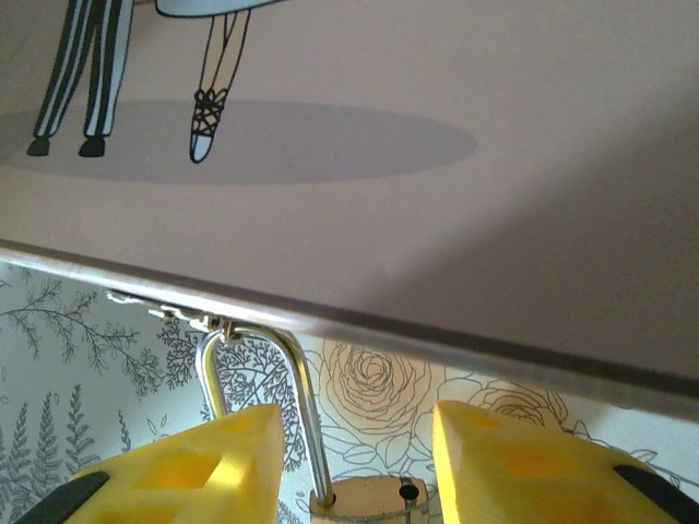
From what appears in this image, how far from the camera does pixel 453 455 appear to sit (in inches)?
3.05

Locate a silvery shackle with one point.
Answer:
(306, 405)

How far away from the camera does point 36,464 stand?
0.619ft

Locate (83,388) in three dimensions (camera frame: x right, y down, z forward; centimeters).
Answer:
(-11.7, 5.5, 18.3)

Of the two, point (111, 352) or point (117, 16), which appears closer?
point (117, 16)

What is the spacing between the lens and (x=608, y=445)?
0.10 m

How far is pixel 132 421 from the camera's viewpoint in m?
0.17

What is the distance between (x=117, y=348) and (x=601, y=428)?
0.18 metres

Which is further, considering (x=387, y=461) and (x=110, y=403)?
(x=110, y=403)

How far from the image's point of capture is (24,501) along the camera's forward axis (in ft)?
0.62

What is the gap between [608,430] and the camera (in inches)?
4.15

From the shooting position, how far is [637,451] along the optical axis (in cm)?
10.3

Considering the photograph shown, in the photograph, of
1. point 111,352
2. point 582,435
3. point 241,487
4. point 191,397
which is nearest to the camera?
point 241,487

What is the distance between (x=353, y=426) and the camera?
0.13 meters

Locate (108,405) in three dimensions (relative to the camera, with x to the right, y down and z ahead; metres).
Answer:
(-0.102, 0.060, 0.176)

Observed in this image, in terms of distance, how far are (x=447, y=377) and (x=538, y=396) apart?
2.5cm

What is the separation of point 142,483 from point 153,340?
11.9 cm
